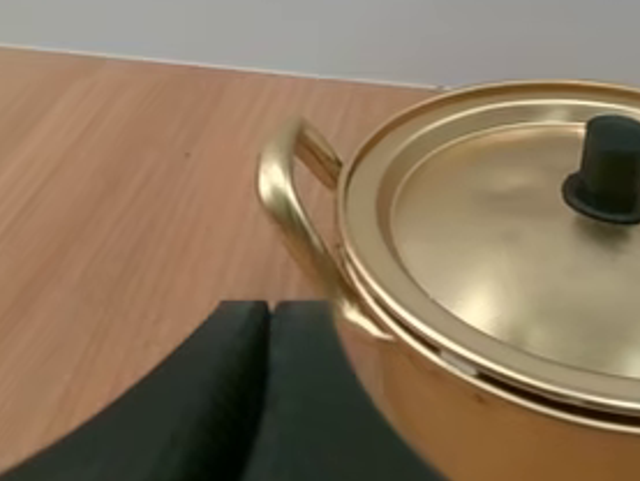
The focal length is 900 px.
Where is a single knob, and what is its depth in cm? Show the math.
Pixel: (611, 165)
Opposite edges: (602, 220), (623, 116)
Apparent size = √((623 − 602)² + (220 − 116)²) = 106 px
True size ≈ 3.1 cm
Distance from the camera = focal length × true size / apparent size = 900 × 3.1 / 106 = 26.3 cm
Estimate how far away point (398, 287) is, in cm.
24.0
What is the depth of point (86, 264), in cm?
35.1
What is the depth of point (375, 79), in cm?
50.3
